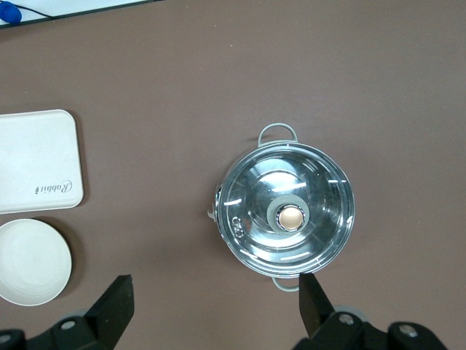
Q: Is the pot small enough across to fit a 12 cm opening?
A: No.
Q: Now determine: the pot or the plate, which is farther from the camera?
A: The plate.
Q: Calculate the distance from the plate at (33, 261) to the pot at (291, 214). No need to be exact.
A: 61 cm.
